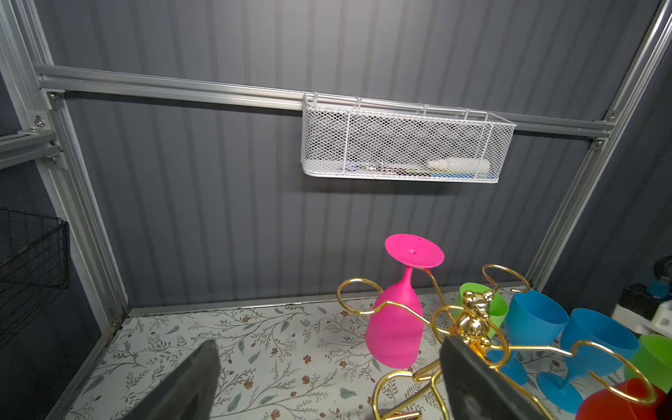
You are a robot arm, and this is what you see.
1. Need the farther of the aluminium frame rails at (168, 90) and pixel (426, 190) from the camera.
pixel (426, 190)
